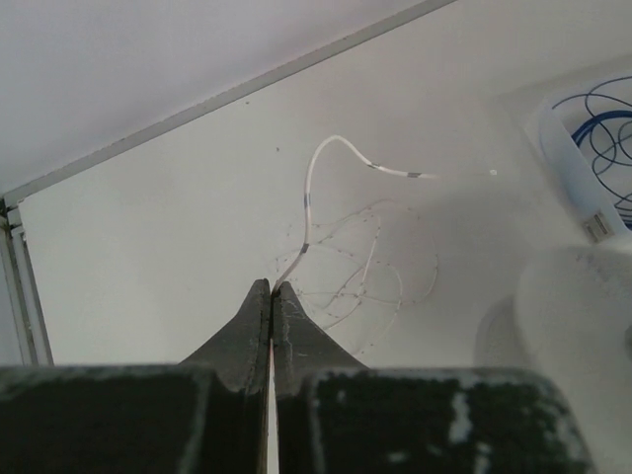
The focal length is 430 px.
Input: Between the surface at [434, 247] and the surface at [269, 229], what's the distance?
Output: 7.4 inches
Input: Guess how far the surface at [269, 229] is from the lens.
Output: 19.8 inches
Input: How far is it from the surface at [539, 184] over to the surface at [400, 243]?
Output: 6.9 inches
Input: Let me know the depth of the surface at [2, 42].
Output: 15.1 inches
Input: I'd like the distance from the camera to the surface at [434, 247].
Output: 19.2 inches
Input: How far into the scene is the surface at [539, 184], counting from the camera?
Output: 19.9 inches
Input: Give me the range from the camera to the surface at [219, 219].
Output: 20.1 inches
